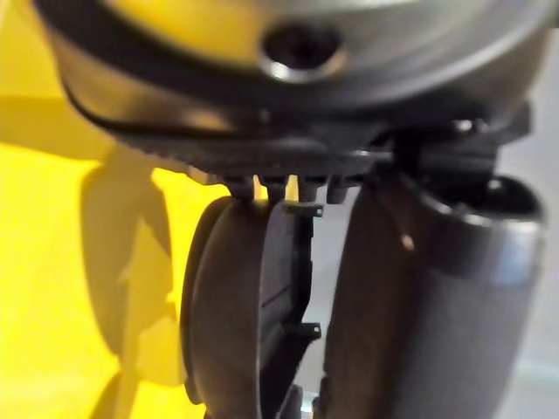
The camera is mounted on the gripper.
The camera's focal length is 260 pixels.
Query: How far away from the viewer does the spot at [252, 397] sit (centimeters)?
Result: 11.7 cm.
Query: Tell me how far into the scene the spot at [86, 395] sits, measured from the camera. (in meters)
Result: 0.079 m.
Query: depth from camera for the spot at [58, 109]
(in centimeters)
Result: 6.4 cm.
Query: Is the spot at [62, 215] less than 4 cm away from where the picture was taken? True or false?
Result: False.
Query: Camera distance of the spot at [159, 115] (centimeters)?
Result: 4.9 cm.
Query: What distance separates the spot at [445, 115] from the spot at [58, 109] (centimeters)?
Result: 8.9 cm.
